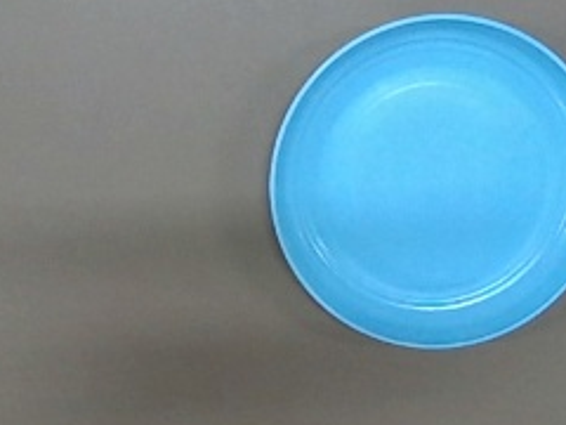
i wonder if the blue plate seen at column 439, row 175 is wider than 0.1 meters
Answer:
yes
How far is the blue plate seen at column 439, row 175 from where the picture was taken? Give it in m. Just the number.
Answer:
0.55
